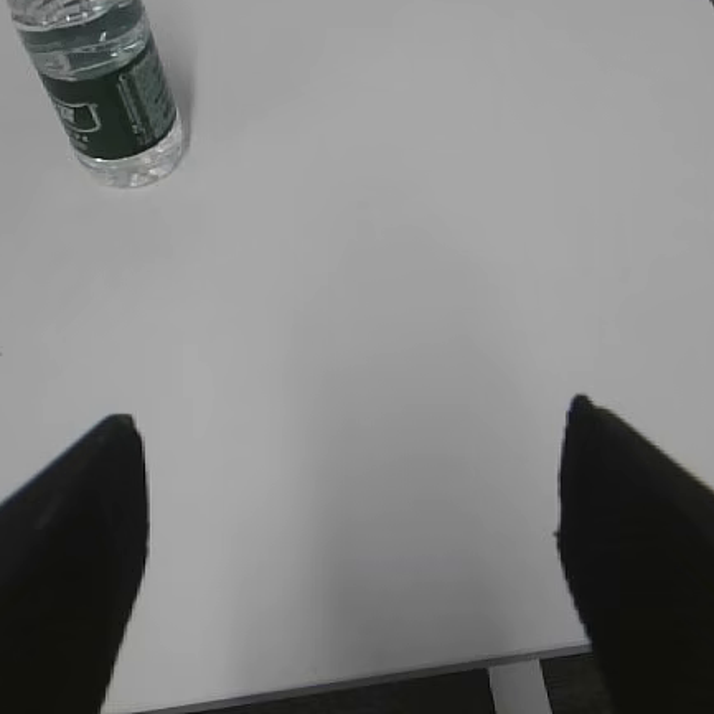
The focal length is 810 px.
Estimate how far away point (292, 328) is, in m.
0.39
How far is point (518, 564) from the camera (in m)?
0.33
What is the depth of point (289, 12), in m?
0.53
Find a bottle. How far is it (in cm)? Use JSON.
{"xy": [94, 61], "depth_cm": 37.7}
